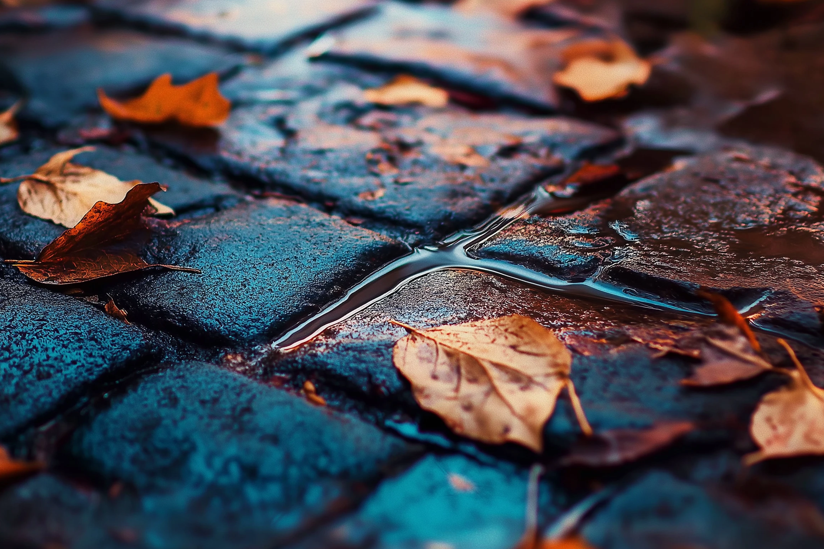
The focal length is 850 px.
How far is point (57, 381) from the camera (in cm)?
24.6
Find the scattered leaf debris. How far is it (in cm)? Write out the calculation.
Position in the image: (489, 377)
Edge pixels: (393, 354), (578, 400)
Apparent size = sqrt((578 - 393)^2 + (400 - 354)^2) = 191 px
Real size: about 5.4 cm
Distance from the camera = focal length * real size / apparent size = 850 * 5.4 / 191 = 24.0 cm
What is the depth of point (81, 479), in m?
0.222
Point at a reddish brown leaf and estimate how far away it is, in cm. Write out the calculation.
Position in the image: (99, 243)
Edge pixels: (32, 278), (161, 187)
Apparent size = sqrt((161 - 32)^2 + (278 - 187)^2) = 158 px
Real size: about 5.3 cm
Distance from the camera = focal length * real size / apparent size = 850 * 5.3 / 158 = 28.5 cm
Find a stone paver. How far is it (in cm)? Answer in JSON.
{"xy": [65, 71], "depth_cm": 43.8}
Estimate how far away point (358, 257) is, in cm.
29.8
